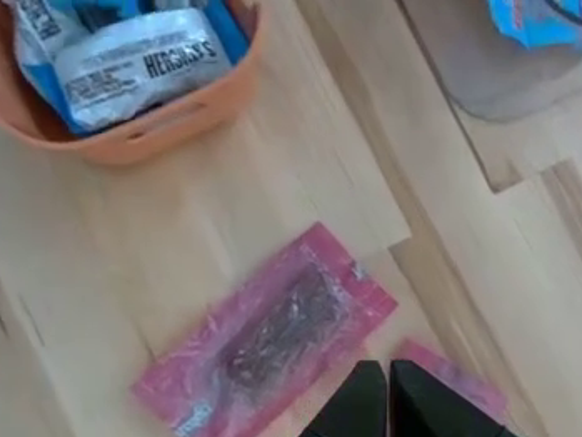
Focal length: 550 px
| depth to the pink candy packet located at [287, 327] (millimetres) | 245 |
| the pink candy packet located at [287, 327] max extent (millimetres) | 110 |
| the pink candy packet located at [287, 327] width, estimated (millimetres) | 54 |
